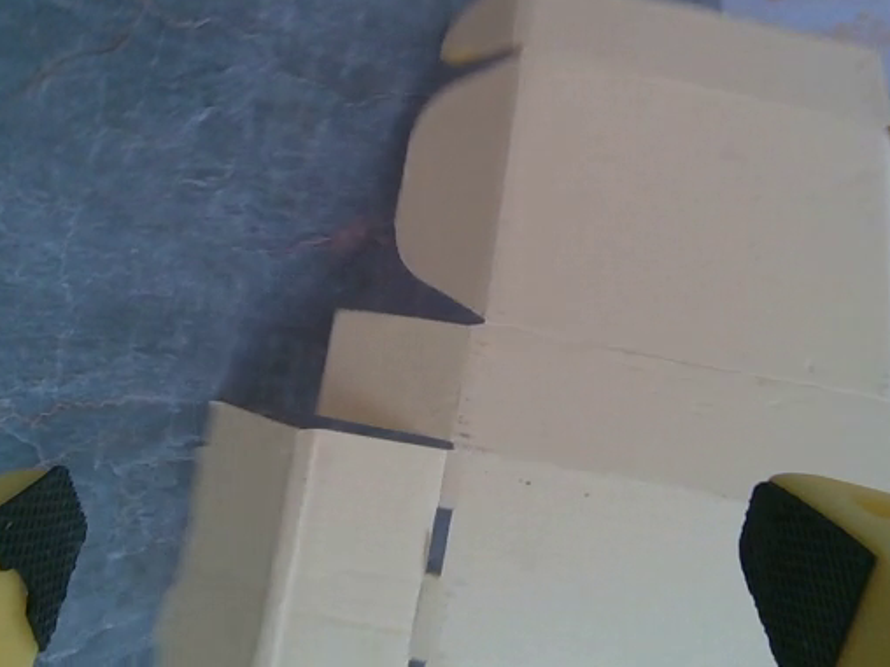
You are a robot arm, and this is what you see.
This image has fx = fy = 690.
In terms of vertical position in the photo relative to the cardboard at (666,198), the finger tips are further down.
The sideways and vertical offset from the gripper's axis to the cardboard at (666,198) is 0.092 m right and 0.020 m down.
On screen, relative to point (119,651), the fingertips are higher.
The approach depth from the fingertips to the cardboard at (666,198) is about 0.164 m.
